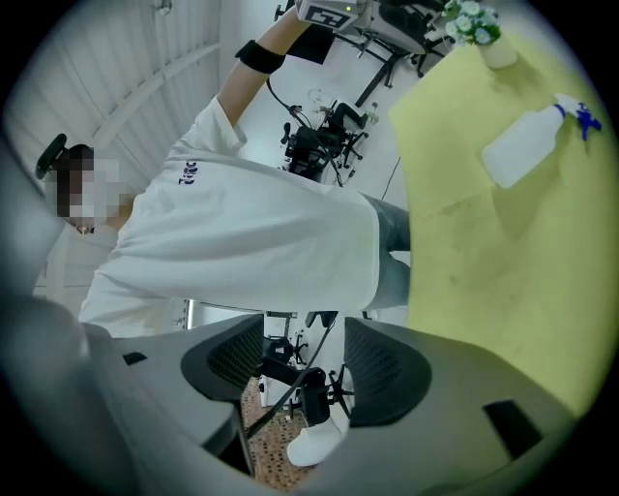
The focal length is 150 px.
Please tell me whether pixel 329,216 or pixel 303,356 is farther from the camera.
pixel 303,356
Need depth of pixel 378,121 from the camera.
roughly 5.4 feet
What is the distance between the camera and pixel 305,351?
roughly 7.6 feet
